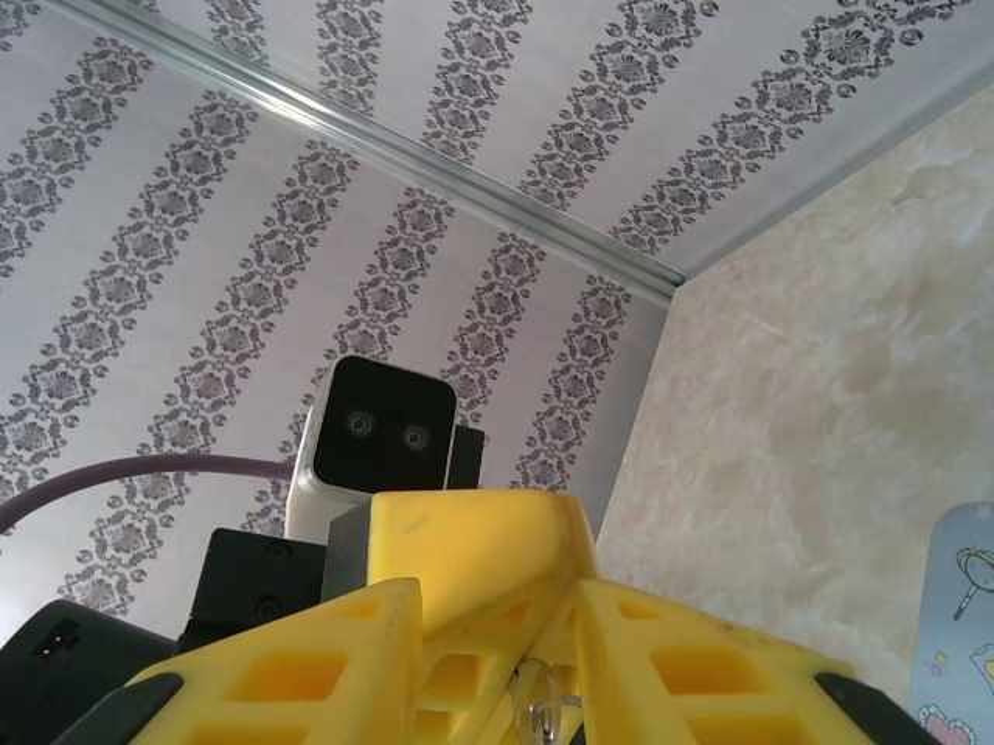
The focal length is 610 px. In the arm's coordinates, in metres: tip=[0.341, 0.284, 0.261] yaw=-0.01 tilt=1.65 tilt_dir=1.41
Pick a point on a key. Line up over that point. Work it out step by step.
Key: at (541, 713)
Spot straight below the gripper: (501, 609)
Error right in the picture ~ -0.019 m (as if seen from straight overhead; perspective puts the point's pixel right of the landing spot)
Error up in the picture ~ 0.004 m
Picture right, in the arm's axes = (cos(yaw), sin(yaw)) = (cos(-0.01), sin(-0.01)) = (1.000, -0.010)
Picture up, in the arm's axes = (-sin(yaw), cos(yaw)) = (0.010, 1.000)
Move = error right * picture right + error up * picture up = -0.019 * (1.000, -0.010) + 0.004 * (0.010, 1.000) = (-0.019, 0.004) m
New position = tip + move = (0.341, 0.284) + (-0.019, 0.004) = (0.322, 0.288) m
Length of the move = sqrt((-0.019)**2 + 0.004**2) = 0.019 m
Lined up before moving (within 0.02 m)? 0.019 < 0.02, so yes
